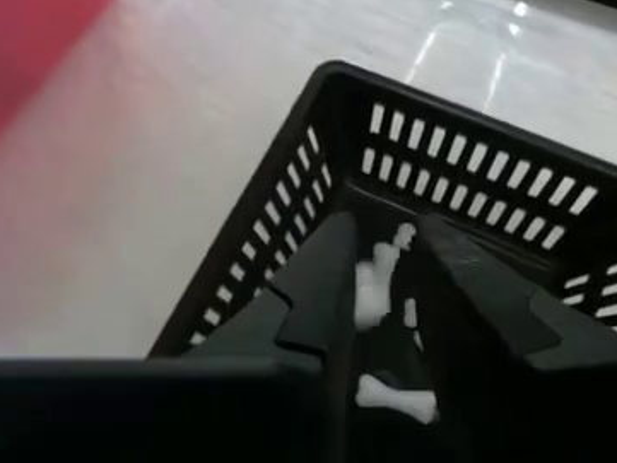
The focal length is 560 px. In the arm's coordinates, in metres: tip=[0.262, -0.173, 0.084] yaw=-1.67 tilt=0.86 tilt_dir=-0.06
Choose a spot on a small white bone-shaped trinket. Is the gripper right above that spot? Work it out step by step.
Small white bone-shaped trinket: pixel (385, 267)
Going straight down, the gripper lands at: (385, 330)
Offset right in the picture ≈ 0.001 m
Offset up in the picture ≈ 0.021 m
Picture right, in the arm's axes = (cos(yaw), sin(yaw)) = (cos(-1.67), sin(-1.67)) = (-0.099, -0.995)
Picture up, in the arm's axes = (-sin(yaw), cos(yaw)) = (0.995, -0.099)
Move = offset right × picture right + offset up × picture up = 0.001 × (-0.099, -0.995) + 0.021 × (0.995, -0.099) = (0.021, -0.003) m
Goal = tip + move = (0.262, -0.173) + (0.021, -0.003) = (0.283, -0.176) m
Length of the move = √(0.021² + (-0.003)²) = 0.021 m
Lined up (within 0.02 m)? 0.021 ≥ 0.02, so no
